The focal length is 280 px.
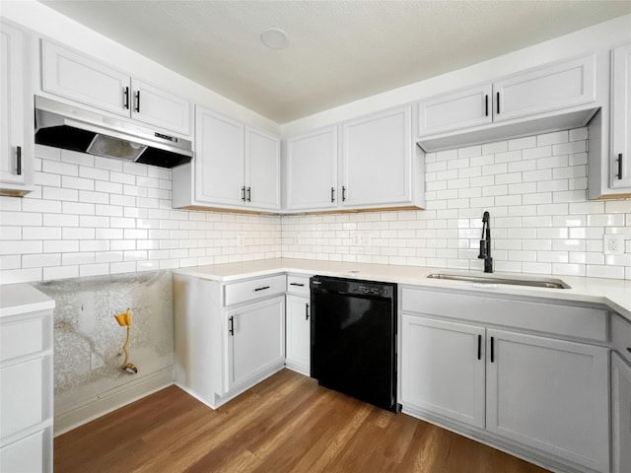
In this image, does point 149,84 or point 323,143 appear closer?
point 149,84

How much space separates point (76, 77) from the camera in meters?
1.58

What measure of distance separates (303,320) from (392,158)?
1536 mm

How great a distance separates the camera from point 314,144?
2.72m

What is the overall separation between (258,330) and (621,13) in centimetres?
315

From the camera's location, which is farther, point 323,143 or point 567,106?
point 323,143

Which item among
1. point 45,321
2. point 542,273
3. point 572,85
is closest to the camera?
point 45,321

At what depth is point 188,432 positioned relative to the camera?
177 centimetres

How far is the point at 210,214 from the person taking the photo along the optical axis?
8.65ft

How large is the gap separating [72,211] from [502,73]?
311cm

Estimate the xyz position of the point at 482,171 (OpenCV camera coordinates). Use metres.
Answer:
(1.28, -0.49, 2.17)

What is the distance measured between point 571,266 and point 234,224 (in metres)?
2.72

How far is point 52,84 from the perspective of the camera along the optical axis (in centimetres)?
149

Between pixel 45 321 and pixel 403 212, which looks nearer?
pixel 45 321

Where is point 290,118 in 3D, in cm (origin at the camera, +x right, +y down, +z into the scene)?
(-28, -133, 320)

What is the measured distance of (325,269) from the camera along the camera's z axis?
228 centimetres

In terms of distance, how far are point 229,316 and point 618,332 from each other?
2.10 meters

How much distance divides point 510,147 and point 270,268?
2.04 meters

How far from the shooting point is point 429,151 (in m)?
2.39

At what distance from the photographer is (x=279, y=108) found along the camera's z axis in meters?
2.95

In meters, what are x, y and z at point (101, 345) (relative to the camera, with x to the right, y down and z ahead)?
(-1.47, 0.75, 1.94)

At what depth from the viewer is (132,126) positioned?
1.72 metres

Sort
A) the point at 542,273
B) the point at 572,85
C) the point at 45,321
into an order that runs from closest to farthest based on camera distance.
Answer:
the point at 45,321, the point at 572,85, the point at 542,273
